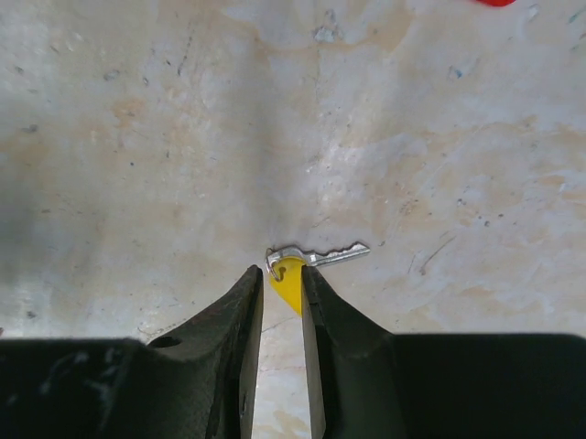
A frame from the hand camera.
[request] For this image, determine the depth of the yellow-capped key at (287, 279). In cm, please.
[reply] about 18.7 centimetres
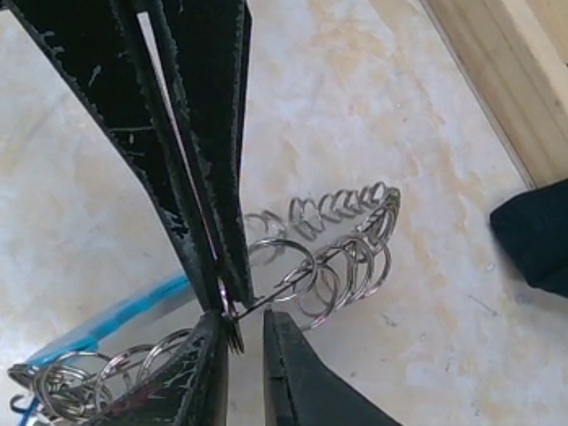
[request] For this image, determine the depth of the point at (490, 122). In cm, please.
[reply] about 37.4 centimetres
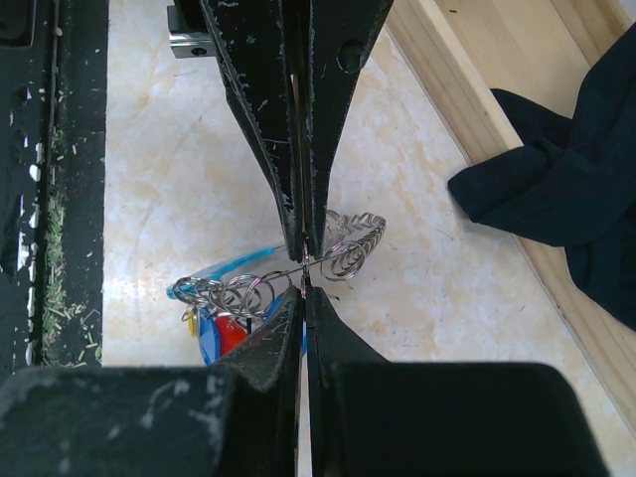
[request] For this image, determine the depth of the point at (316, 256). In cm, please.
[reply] about 15.8 centimetres
